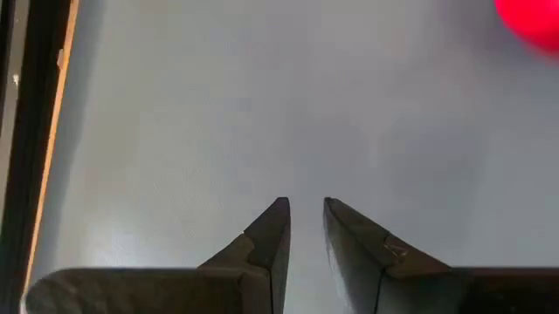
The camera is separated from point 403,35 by five inches.
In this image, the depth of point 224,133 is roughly five inches.
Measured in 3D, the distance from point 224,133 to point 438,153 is four inches.
